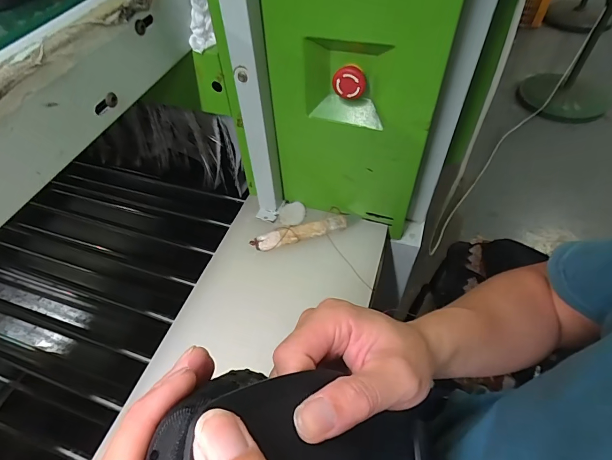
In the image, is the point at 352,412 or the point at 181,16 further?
the point at 181,16

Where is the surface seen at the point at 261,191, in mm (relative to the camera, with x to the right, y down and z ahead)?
(-69, -60, 572)

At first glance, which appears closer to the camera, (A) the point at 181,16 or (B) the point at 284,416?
(B) the point at 284,416

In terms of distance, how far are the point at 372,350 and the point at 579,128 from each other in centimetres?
235.1

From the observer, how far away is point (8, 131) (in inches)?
10.54

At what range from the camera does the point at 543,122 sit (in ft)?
6.200

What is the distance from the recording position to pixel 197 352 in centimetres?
17.9

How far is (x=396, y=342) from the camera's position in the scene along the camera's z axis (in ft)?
0.771

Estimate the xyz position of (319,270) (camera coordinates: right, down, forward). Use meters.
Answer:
(0.019, 0.058, 0.528)

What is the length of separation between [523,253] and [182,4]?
29.35 inches

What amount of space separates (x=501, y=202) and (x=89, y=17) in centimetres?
162.4

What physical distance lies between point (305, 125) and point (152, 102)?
0.830 feet

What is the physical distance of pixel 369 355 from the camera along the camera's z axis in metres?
0.230

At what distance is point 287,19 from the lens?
0.384 meters

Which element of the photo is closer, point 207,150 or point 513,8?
point 513,8

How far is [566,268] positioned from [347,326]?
230 millimetres

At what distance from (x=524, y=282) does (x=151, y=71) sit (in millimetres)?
451

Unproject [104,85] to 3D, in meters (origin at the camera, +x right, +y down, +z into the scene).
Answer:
(-0.187, -0.133, 0.340)

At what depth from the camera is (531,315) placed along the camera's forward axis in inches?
13.91

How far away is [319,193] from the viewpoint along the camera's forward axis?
1.872 feet

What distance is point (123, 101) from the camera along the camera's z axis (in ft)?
1.192

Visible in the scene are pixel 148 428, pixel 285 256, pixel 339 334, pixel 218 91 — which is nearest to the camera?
pixel 148 428

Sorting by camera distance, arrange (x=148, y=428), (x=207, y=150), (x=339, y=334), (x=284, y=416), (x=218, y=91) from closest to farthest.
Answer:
(x=148, y=428)
(x=284, y=416)
(x=339, y=334)
(x=218, y=91)
(x=207, y=150)
